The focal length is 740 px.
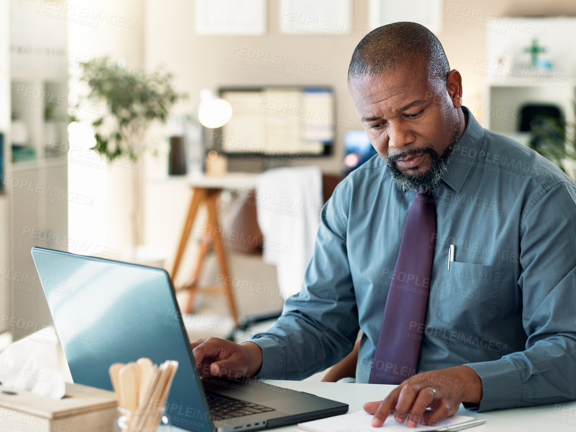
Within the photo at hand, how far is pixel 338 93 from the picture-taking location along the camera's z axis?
4.81 m

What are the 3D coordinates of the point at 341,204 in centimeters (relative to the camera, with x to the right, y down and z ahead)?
(11, -2, 159)

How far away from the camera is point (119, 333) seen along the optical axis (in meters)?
0.96

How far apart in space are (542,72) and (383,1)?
1091 mm

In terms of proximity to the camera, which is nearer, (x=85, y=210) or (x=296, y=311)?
(x=296, y=311)

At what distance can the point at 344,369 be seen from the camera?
5.22ft

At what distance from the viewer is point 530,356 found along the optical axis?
1191mm

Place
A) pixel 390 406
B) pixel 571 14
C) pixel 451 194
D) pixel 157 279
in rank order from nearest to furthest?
pixel 157 279 → pixel 390 406 → pixel 451 194 → pixel 571 14

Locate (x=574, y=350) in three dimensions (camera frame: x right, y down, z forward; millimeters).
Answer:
(466, 219, 1206)

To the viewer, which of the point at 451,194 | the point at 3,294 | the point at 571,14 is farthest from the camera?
the point at 571,14

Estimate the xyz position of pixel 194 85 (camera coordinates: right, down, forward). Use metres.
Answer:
(-0.62, -0.86, 4.86)

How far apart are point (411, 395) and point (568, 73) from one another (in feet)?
13.0

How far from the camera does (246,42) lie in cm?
482

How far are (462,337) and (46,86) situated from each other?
332cm

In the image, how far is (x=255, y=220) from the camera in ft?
13.7

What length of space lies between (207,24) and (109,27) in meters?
0.63

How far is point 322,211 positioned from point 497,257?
427 millimetres

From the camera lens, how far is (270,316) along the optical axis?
13.8 ft

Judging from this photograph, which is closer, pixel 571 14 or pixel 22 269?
pixel 22 269

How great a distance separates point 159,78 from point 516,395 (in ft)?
12.4

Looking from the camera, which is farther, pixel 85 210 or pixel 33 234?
pixel 85 210

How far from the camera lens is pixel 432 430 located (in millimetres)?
1010

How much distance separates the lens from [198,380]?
896mm
